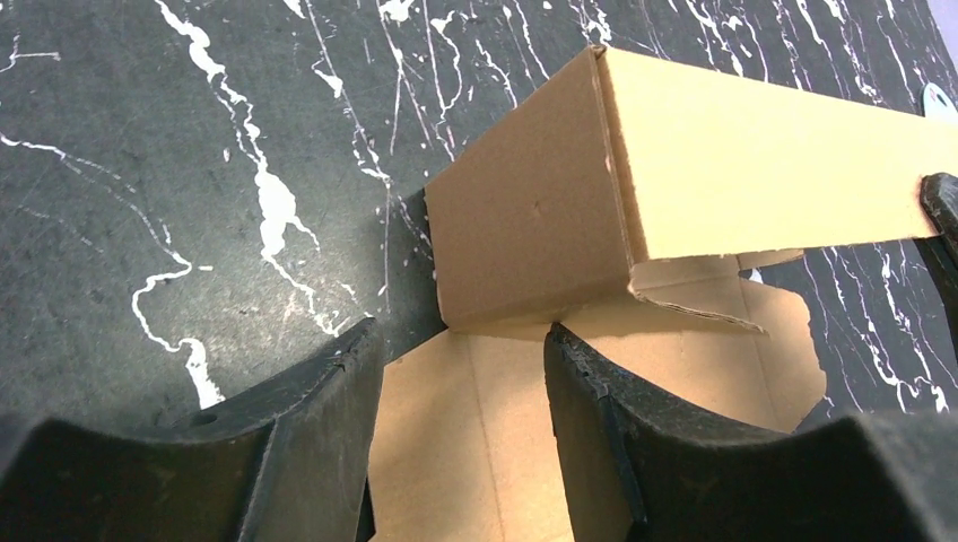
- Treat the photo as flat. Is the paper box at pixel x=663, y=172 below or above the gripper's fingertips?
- Above.
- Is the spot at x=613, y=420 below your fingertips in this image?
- Yes.
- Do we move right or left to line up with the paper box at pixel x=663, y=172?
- Right.
